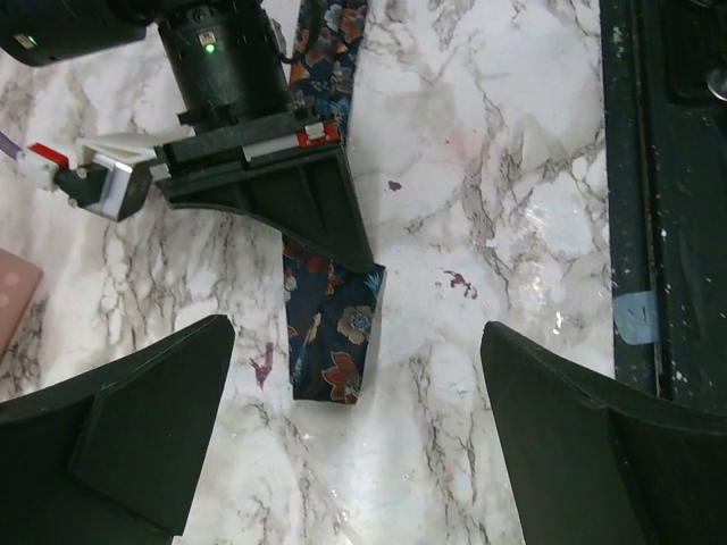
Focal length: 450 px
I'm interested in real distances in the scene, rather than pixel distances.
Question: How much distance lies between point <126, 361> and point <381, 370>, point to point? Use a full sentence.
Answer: The vector from point <126, 361> to point <381, 370> has a length of 184 mm.

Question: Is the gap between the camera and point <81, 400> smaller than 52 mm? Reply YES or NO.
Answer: NO

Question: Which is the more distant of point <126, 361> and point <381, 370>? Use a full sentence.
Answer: Between point <126, 361> and point <381, 370>, the one lying at greater depth is point <381, 370>.

